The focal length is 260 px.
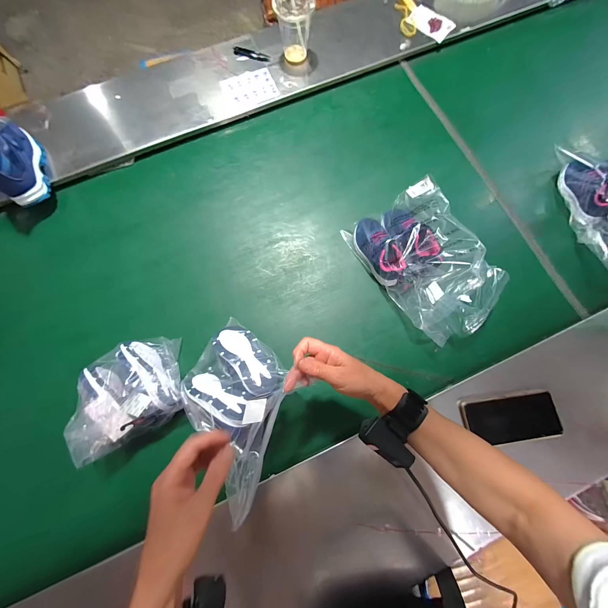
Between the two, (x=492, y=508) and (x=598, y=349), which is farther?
(x=598, y=349)

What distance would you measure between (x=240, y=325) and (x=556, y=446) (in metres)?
0.65

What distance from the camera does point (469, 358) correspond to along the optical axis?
1.748 feet

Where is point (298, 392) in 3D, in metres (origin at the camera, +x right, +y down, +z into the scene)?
(-0.011, 0.175, 0.505)

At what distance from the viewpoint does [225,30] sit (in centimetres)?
178.0

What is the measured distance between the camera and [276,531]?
21.77 inches

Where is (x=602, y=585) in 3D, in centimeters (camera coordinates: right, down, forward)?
(22.5, 21.2, 19.3)

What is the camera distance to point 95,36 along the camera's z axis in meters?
1.66

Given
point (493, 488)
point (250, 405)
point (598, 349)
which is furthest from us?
point (598, 349)

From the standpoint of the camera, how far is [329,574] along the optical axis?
0.45 metres

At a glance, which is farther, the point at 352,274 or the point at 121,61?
the point at 121,61

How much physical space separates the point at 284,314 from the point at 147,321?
31.1cm

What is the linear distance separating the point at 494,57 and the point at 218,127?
737 millimetres

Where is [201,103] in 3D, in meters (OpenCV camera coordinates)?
(-0.261, -0.510, 0.650)

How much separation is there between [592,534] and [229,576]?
0.52m

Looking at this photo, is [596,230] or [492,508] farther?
[596,230]

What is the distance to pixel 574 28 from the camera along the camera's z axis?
707mm

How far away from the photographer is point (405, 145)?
25.13 inches

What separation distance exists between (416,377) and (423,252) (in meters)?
0.26

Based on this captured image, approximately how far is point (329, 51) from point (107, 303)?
0.85 meters

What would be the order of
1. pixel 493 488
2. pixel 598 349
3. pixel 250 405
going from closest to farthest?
pixel 493 488 → pixel 250 405 → pixel 598 349

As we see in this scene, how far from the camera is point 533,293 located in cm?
54.9

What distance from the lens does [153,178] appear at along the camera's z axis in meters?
0.61
